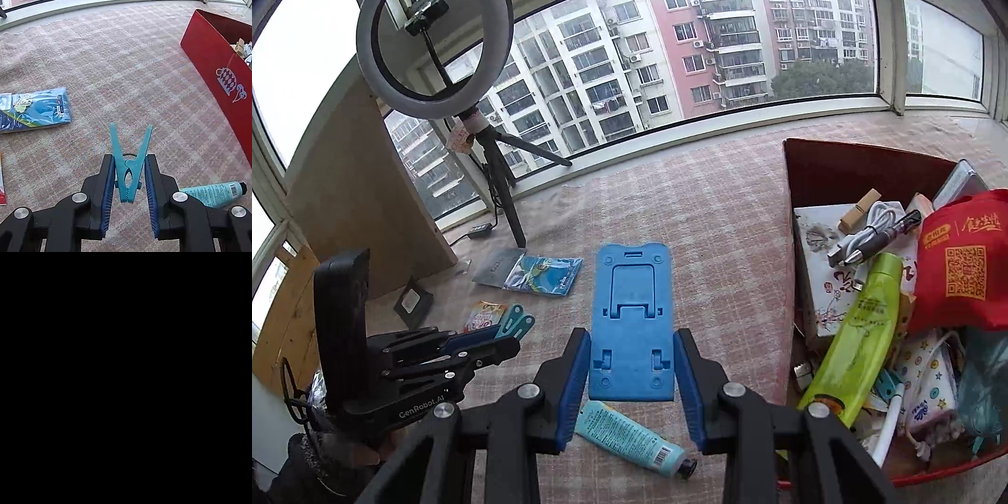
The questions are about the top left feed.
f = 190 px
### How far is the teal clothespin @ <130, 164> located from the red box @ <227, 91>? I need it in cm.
22.6 centimetres or so.

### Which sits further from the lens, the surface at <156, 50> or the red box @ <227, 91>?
The surface at <156, 50> sits farther back.

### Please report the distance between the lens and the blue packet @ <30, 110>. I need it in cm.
Depth: 21.2 centimetres.

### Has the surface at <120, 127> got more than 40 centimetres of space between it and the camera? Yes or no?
No

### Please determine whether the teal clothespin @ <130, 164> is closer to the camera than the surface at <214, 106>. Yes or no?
Yes

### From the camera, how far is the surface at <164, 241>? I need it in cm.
Its depth is about 16.9 centimetres.

